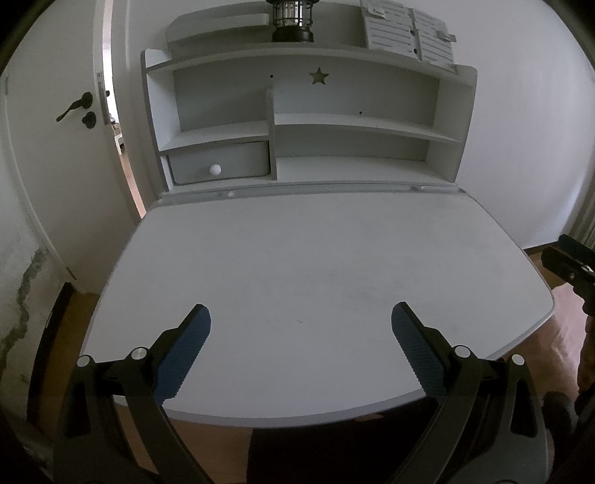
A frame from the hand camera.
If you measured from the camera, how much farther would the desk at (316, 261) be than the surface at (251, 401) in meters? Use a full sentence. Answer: The distance from the camera to the desk at (316, 261) minus the distance to the surface at (251, 401) comes out to 0.137 metres.
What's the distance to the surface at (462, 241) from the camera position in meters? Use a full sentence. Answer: Seen from the camera, the surface at (462, 241) lies at a depth of 0.337 metres.
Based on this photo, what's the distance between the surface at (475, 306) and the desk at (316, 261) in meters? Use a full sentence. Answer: In the real scene, the surface at (475, 306) and the desk at (316, 261) are separated by 0.238 metres, point to point.
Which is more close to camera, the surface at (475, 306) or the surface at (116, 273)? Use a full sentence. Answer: Out of the surface at (475, 306) and the surface at (116, 273), closest to the camera is the surface at (475, 306).
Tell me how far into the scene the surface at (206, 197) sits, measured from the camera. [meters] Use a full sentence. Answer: Along the camera's viewing axis, the surface at (206, 197) is 0.430 metres out.
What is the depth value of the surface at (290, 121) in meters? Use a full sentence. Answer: The estimated depth of the surface at (290, 121) from the camera is 0.422 metres.
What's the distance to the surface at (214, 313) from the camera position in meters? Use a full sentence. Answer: Relative to the camera, the surface at (214, 313) sits at a depth of 0.240 metres.
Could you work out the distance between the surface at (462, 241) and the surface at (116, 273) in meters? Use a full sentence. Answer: From the surface at (462, 241) to the surface at (116, 273) it is 0.587 metres.
